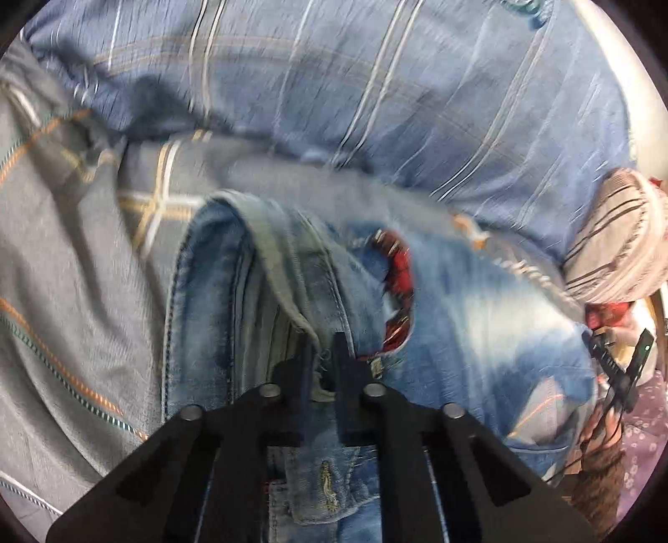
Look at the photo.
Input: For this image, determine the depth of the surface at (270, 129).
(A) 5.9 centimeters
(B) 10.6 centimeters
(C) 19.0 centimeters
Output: (C)
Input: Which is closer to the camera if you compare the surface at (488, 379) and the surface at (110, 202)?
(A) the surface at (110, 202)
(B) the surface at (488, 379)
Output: (A)
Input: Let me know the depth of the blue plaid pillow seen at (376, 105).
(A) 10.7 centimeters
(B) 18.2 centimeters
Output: (B)
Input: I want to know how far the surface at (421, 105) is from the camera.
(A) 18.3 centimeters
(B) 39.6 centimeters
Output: (A)
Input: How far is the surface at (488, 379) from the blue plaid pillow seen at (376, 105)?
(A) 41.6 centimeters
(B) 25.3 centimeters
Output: (B)
